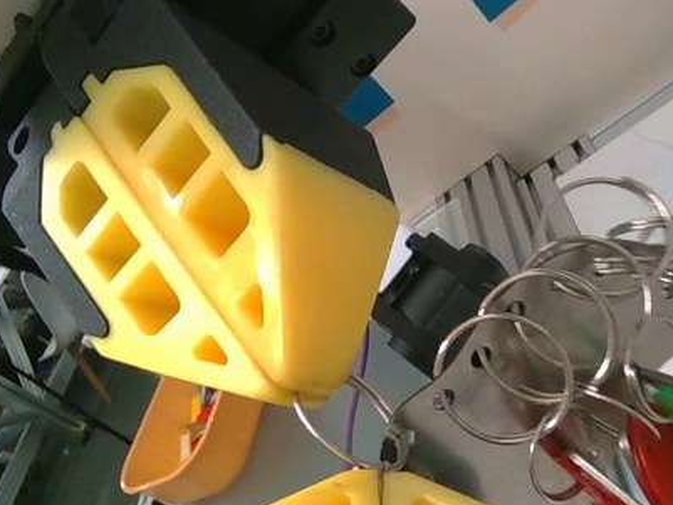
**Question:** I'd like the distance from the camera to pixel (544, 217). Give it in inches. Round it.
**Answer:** 24 in

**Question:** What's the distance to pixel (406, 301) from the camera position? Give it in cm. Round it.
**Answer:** 42 cm

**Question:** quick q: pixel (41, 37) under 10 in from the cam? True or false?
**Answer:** True

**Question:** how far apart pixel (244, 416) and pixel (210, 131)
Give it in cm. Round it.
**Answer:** 65 cm

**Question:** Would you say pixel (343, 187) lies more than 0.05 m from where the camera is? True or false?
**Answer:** True

